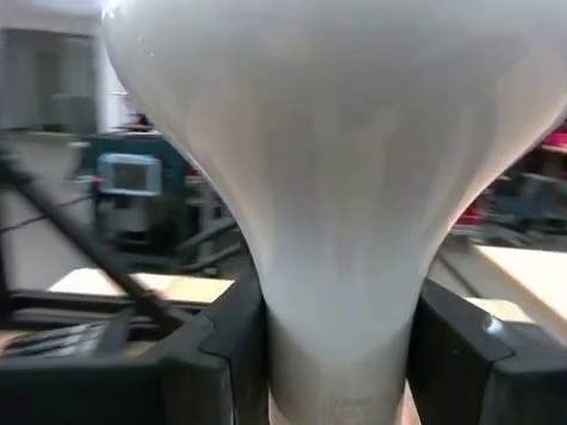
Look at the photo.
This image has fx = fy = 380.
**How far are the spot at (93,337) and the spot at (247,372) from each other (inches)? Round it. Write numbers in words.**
sixteen inches

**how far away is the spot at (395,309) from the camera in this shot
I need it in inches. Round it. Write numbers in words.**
three inches

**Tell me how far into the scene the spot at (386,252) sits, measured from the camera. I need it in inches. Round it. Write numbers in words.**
three inches

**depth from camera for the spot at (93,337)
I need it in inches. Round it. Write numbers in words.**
sixteen inches

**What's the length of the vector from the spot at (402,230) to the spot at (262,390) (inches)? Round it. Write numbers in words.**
two inches

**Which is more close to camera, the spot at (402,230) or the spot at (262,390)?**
the spot at (402,230)

